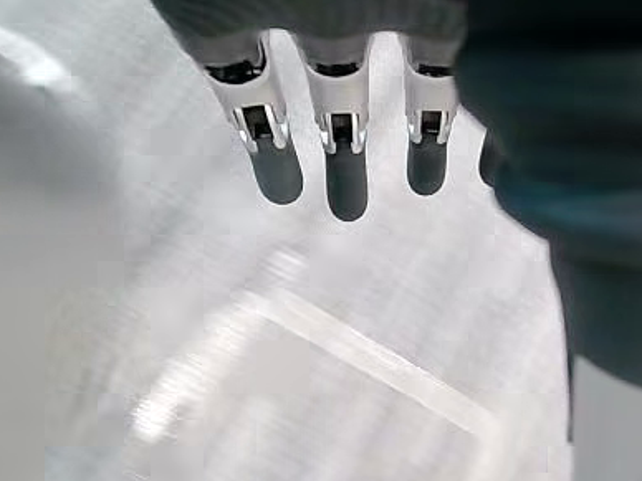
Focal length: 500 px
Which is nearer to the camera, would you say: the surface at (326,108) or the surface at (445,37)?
the surface at (445,37)
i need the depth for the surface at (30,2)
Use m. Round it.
0.50 metres
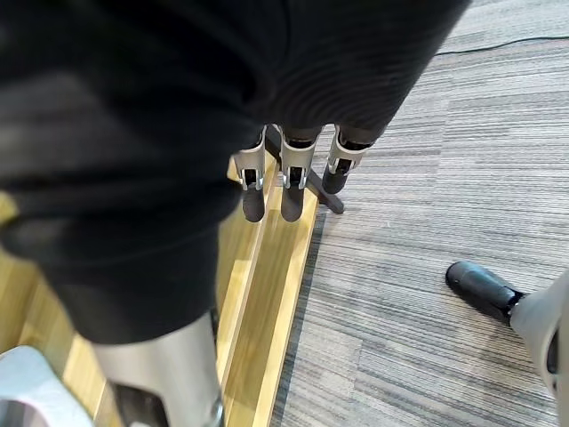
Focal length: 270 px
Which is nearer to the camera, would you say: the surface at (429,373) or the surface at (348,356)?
the surface at (429,373)
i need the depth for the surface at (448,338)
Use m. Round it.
0.48 metres
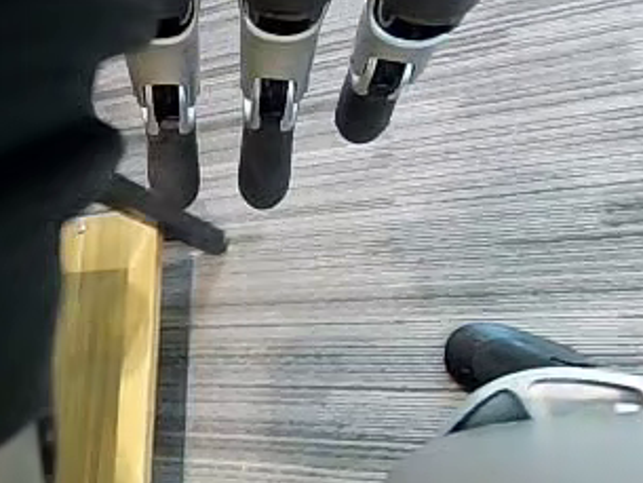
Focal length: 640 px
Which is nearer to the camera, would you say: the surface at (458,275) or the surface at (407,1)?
the surface at (407,1)
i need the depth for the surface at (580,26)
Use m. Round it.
0.59 metres
